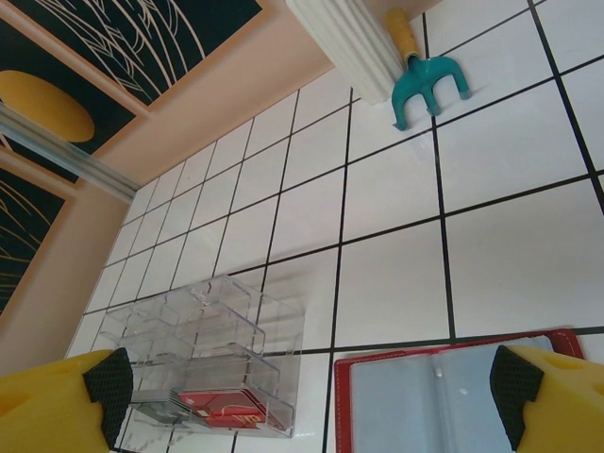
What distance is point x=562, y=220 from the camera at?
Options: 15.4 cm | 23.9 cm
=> 23.9 cm
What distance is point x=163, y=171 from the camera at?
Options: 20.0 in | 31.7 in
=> 31.7 in
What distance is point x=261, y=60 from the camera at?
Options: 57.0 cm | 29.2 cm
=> 57.0 cm
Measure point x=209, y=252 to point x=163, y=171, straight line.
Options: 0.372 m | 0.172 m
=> 0.372 m
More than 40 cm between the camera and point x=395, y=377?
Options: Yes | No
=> No
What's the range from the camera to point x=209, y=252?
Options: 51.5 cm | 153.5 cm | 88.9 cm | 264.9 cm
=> 51.5 cm
